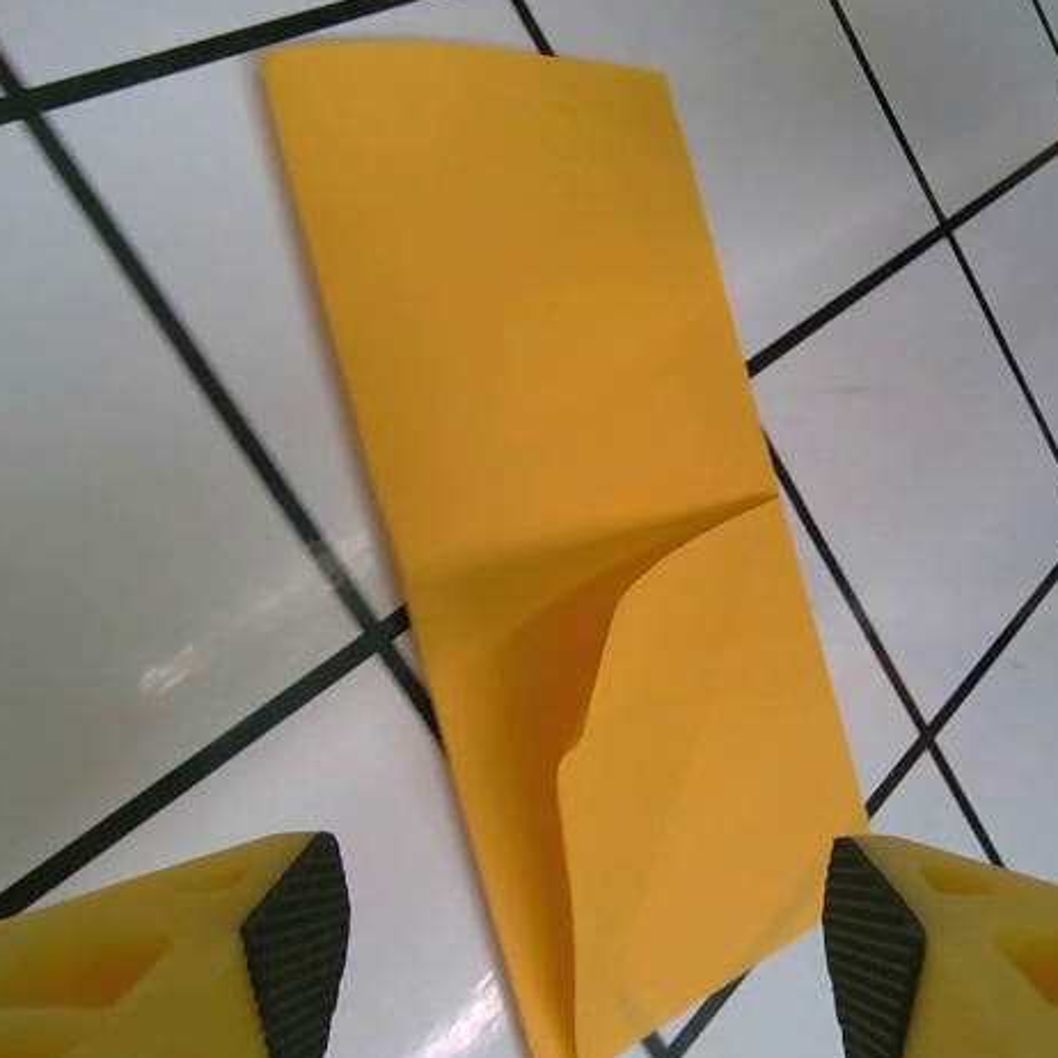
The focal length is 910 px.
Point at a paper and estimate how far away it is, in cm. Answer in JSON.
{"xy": [514, 253], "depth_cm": 18.0}
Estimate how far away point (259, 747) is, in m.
0.144
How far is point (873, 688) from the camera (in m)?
0.215
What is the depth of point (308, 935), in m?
0.083
